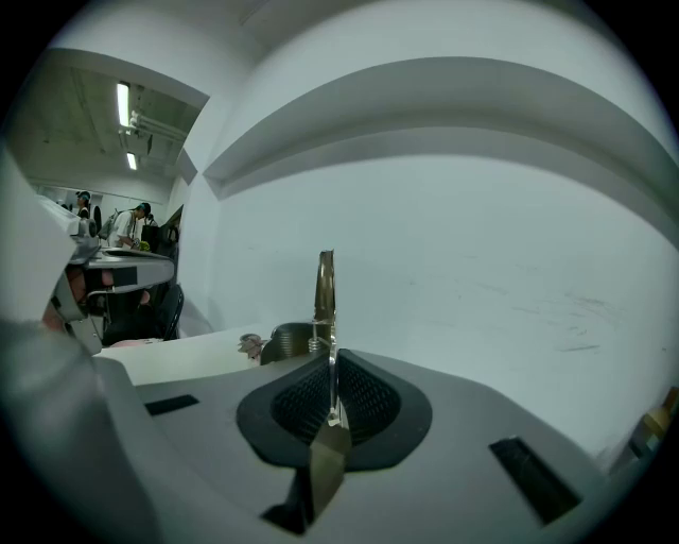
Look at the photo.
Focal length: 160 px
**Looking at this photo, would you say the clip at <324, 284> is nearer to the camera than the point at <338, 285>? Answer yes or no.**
yes

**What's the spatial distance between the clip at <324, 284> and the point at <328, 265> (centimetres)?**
1.8 cm

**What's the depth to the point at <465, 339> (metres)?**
0.260 m

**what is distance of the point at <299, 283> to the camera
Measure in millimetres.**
480 mm

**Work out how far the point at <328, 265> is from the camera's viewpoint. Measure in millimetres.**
137 mm

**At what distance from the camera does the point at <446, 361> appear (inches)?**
10.8 in

